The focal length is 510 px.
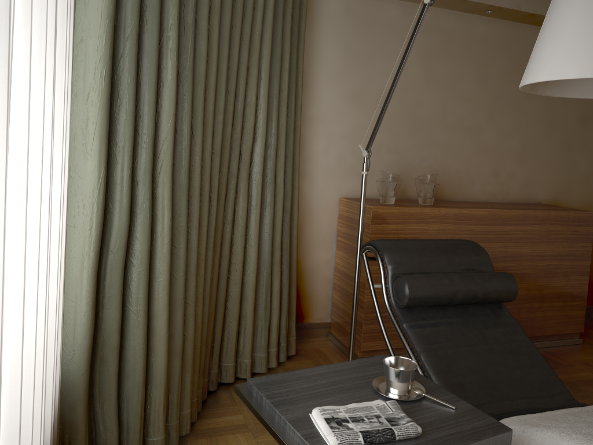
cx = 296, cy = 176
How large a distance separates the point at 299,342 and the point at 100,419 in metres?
1.61

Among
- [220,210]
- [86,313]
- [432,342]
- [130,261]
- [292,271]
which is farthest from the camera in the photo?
[292,271]

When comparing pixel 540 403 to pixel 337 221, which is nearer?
pixel 540 403

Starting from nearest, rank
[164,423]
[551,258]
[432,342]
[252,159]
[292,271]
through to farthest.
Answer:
[164,423]
[432,342]
[252,159]
[292,271]
[551,258]

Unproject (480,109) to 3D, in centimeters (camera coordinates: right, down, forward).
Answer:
(127, -46, 353)

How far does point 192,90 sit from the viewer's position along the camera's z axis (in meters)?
1.90

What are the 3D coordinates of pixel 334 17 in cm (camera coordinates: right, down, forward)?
(23, -97, 311)

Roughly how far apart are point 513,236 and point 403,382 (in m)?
2.04

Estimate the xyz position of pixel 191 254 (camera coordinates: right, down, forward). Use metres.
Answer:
(-0.41, 0.31, 2.00)

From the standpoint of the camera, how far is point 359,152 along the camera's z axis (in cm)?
324

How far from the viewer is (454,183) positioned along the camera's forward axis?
3509mm

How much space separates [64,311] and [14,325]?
0.91 meters

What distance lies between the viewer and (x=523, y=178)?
3.71 meters

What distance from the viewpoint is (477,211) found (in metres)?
3.05

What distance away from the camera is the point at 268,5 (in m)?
2.46

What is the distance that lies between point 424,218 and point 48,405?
220 centimetres

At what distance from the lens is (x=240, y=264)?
2469 mm

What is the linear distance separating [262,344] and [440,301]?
100cm

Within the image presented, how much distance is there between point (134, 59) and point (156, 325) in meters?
0.92

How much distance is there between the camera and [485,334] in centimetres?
210

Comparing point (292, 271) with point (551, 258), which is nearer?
point (292, 271)

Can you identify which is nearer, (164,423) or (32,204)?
(32,204)

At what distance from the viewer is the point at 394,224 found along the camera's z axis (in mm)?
2857
